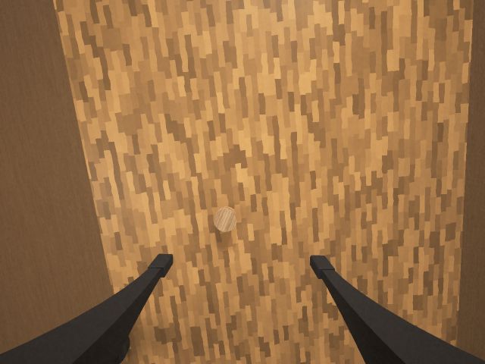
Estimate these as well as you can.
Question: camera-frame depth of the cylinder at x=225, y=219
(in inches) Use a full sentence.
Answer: The cylinder at x=225, y=219 appears at a camera distance of 16.1 inches.

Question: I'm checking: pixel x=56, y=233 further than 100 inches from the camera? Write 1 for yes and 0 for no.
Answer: 0

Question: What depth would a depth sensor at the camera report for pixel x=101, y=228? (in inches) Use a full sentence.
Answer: Relative to the camera, pixel x=101, y=228 sits at a depth of 17.1 inches.

